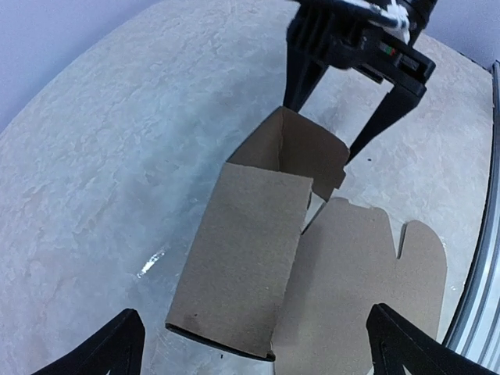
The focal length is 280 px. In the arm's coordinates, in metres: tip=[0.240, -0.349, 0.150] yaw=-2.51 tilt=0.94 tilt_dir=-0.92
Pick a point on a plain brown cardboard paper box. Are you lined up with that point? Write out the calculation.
Plain brown cardboard paper box: pixel (230, 294)
Spot straight below the gripper: (256, 324)
Error right in the image ≈ -0.013 m
Error up in the image ≈ 0.016 m
Image right, in the arm's axes = (cos(yaw), sin(yaw)) = (cos(-2.51), sin(-2.51)) = (-0.807, -0.590)
Image up, in the arm's axes = (-sin(yaw), cos(yaw)) = (0.590, -0.807)
Move = error right × image right + error up × image up = -0.013 × (-0.807, -0.590) + 0.016 × (0.590, -0.807) = (0.020, -0.005) m
Goal = tip + move = (0.240, -0.349) + (0.020, -0.005) = (0.260, -0.354) m
Length of the move = √(0.020² + (-0.005)²) = 0.021 m
Lined up (within 0.02 m)? 0.021 ≥ 0.02, so no
